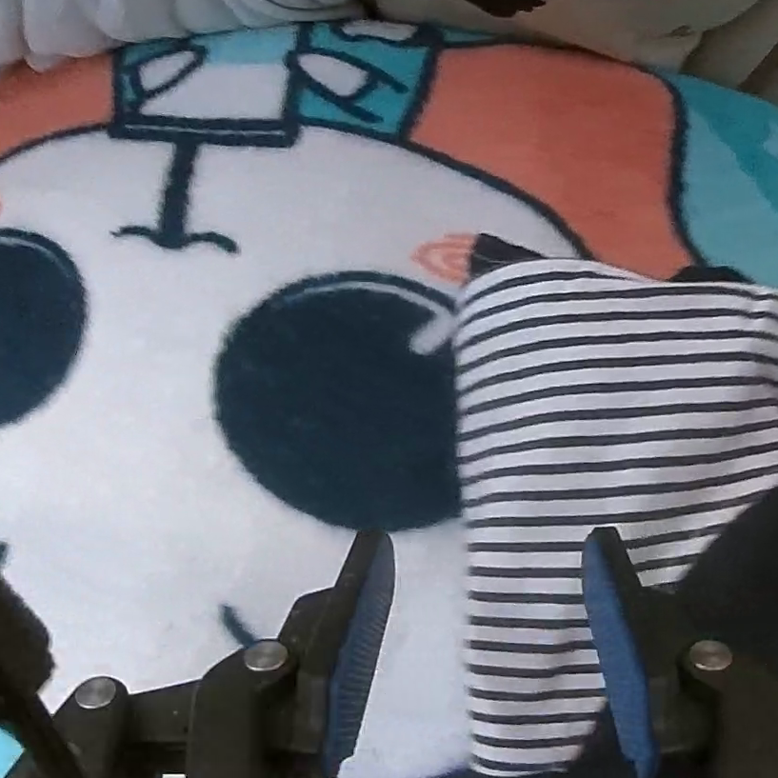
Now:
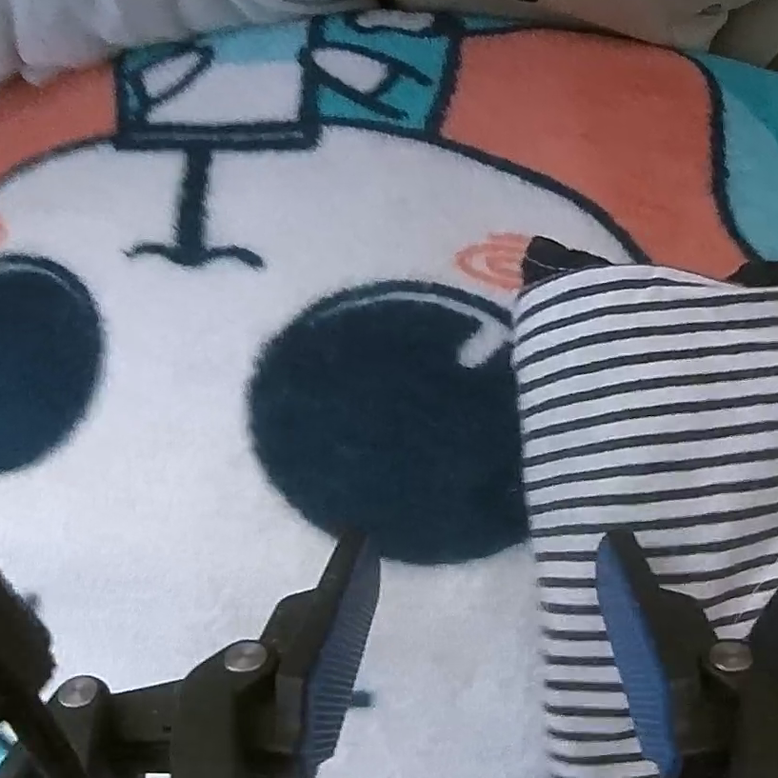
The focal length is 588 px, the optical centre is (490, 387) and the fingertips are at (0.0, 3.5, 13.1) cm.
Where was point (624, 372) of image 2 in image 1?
[549, 354]
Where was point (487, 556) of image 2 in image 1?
[423, 525]
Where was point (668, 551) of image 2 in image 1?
[580, 520]
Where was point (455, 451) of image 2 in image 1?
[399, 427]
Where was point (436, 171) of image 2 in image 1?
[403, 172]
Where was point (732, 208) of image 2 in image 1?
[686, 218]
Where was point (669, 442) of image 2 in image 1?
[588, 418]
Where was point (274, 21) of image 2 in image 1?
[265, 25]
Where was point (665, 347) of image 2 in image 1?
[587, 332]
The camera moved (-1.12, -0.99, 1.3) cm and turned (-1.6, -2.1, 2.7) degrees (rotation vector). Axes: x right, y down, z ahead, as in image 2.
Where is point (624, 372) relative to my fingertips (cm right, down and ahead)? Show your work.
Same point in image 1: (549, 354)
Lens distortion: small
With the camera's turn undone = (549, 354) rotated by (1.6, 2.1, -2.7) degrees = (569, 334)
Disparity in x = 569 − 624 = -55 px
Pixels from centre = 569 − 490 = 79 px
Depth = (focal length × move right − pixels from centre × move ahead) / disparity = (588 × (-1.12) − 79 × 1.3) / (-55) = (-658.56 − 102.7) / (-55) = -761.26 / (-55) = 13.8 cm
Right of the camera = (x − centre x) × depth / focal length = (624 − 490) × 13.8 / 588 = 3.1 cm
Down from the camera = (y − centre y) × depth / focal length = (372 − 387) × 13.8 / 588 = -0.4 cm
From the fingertips = (right, down, depth) − fingertips = (3.1, -0.4, 13.8) − (0.0, 3.5, 13.1) = (3.1, -3.9, 0.7) cm
Between the fingers? no
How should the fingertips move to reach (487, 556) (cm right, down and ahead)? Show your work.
Same point in image 1: (423, 525)
Lens distortion: small
With the camera's turn undone = (423, 525) rotated by (1.6, 2.1, -2.7) degrees = (451, 510)
Disparity in y = 510 − 556 = -46 px
Pixels from centre = 510 − 387 = 123 px
Depth = (focal length × move down − pixels from centre × move ahead) / disparity = (588 × (-0.99) − 123 × 1.3) / (-46) = (-582.12 − 159.9) / (-46) = -742.02 / (-46) = 16.1 cm
Right of the camera ≈ -0.1 cm
Down from the camera ≈ 4.8 cm
From the fingertips = (right, down, depth) − fingertips = (-0.1, 4.8, 16.1) − (0.0, 3.5, 13.1) = (-0.1, 1.3, 3.0) cm
Between the fingers? no
